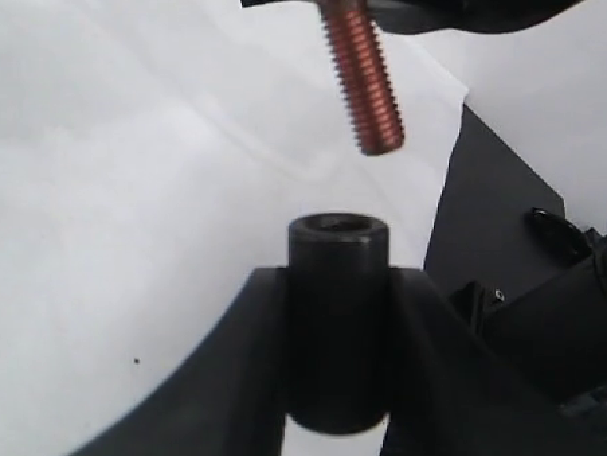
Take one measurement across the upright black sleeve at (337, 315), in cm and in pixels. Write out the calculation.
True size ≈ 3.6 cm
Edges: (337, 213), (337, 435)
Size in the image = 435 - 213 = 222 px
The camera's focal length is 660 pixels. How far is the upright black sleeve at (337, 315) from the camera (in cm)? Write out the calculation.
Depth = focal length * true size / size in the image = 660 * 3.6 / 222 = 10.7 cm
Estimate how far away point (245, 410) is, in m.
0.07
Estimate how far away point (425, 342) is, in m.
0.09
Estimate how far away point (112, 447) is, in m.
0.07
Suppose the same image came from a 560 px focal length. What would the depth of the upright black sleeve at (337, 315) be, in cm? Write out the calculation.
Depth = focal length * true size / size in the image = 560 * 3.6 / 222 = 9.1 cm
